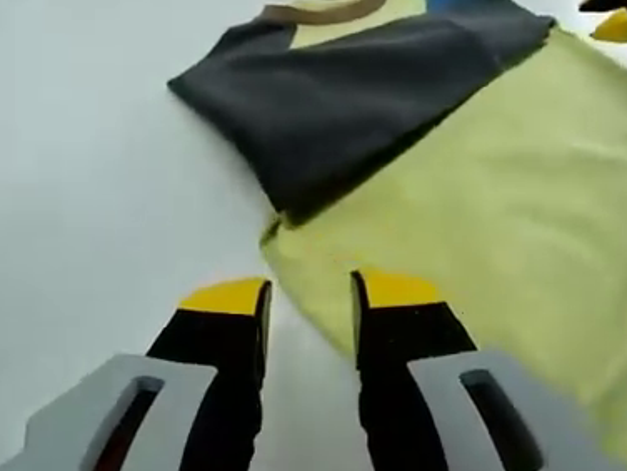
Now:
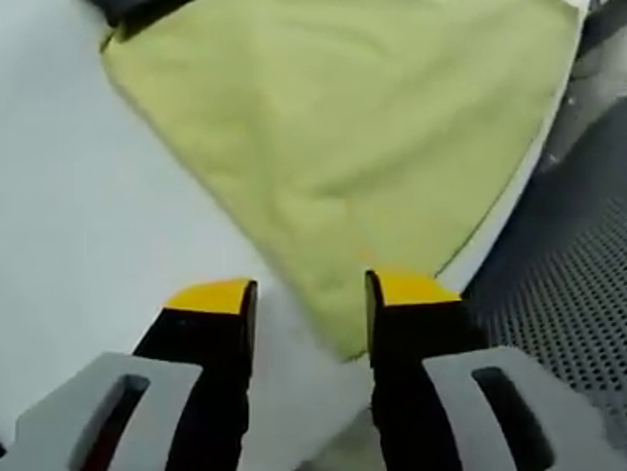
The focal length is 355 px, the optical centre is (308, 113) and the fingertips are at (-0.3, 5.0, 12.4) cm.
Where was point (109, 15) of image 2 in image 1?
[262, 174]
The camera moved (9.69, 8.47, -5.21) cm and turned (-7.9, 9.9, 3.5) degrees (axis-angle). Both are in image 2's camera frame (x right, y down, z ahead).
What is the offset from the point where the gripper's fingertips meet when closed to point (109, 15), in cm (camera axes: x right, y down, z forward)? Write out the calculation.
Match in image 1: (262, 174)
Lens distortion: too large to triangulate
Depth ≈ 22.1 cm
Right of the camera ≈ -14.4 cm
Down from the camera ≈ -7.1 cm
Offset = (right, down, depth) - fingertips = (-14.4, -7.1, 22.1) - (-0.3, 5.0, 12.4) = (-14.1, -12.1, 9.7) cm
Between the fingers? no
